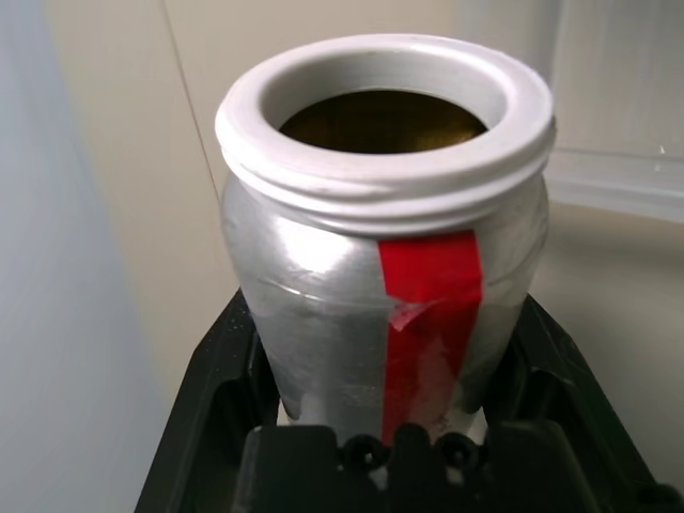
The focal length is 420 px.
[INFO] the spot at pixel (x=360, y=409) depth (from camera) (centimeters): 7.5
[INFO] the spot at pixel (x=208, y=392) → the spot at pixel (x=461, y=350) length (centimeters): 4.4
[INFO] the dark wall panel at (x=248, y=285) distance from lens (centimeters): not visible
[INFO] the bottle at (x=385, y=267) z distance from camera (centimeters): 5.7
